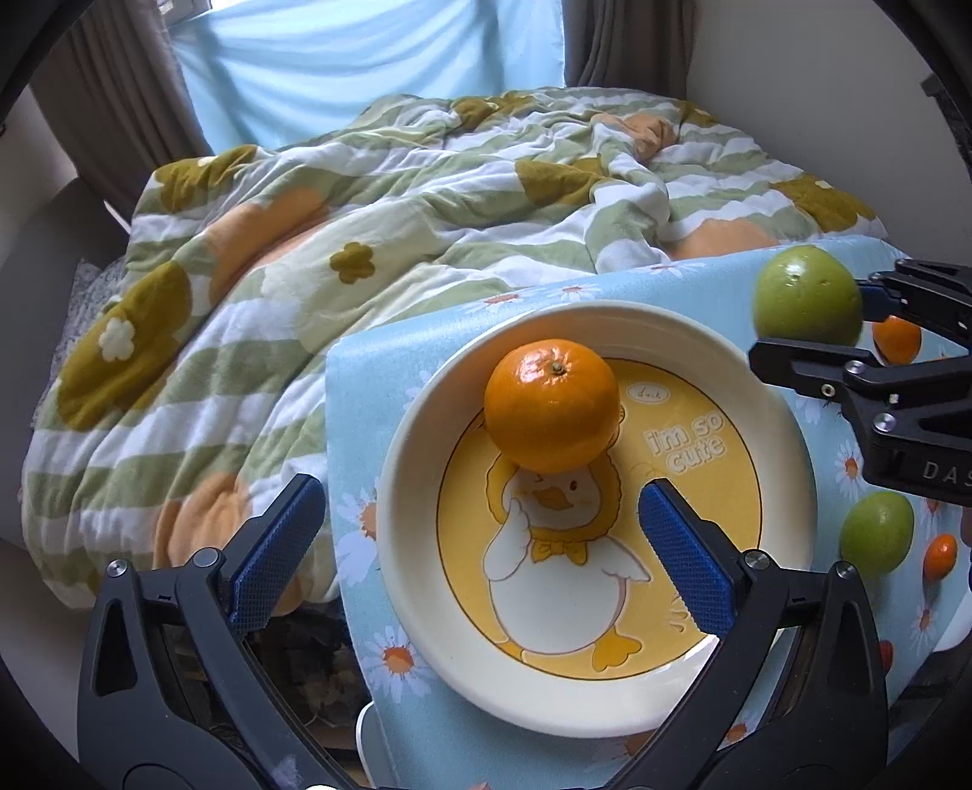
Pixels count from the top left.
the small orange fruit @ (551,401) est. width = 56 mm
Euclidean distance the flowered quilt @ (183,409) to the cream plate @ (528,585) = 505 mm
the flowered quilt-the small orange fruit @ (551,401) closer to camera = The small orange fruit
the cream plate camera distance = 142 mm
